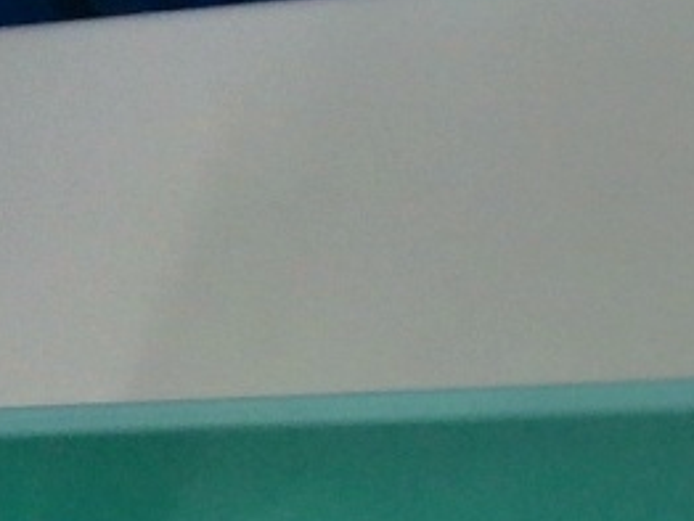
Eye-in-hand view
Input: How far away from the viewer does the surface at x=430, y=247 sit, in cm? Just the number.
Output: 26.8
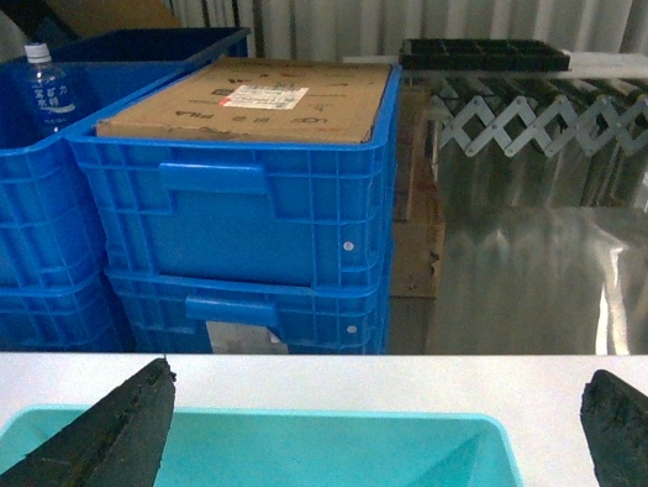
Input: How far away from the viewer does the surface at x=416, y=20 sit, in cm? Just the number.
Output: 185.6
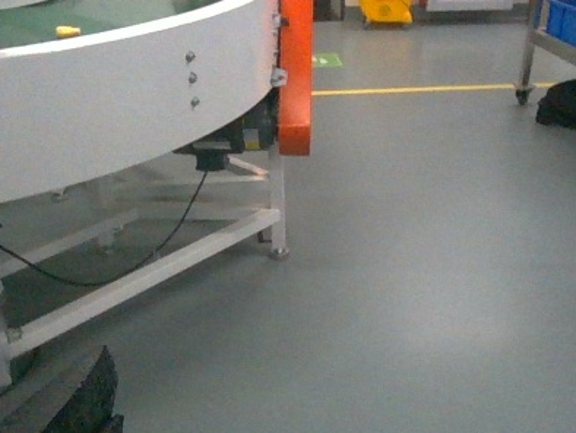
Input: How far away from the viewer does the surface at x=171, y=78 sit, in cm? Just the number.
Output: 112.0
